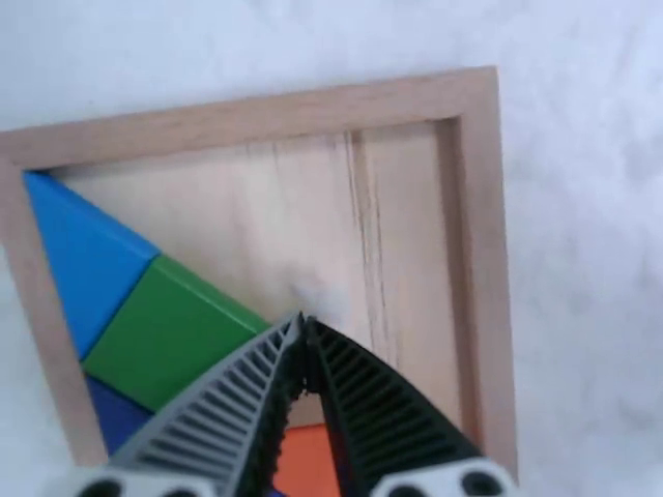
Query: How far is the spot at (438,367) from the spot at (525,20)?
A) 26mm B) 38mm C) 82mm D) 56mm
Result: C
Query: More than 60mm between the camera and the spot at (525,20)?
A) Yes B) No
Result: A
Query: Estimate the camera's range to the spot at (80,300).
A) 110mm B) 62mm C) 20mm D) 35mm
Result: A
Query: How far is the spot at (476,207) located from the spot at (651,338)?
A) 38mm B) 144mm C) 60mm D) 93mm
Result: C
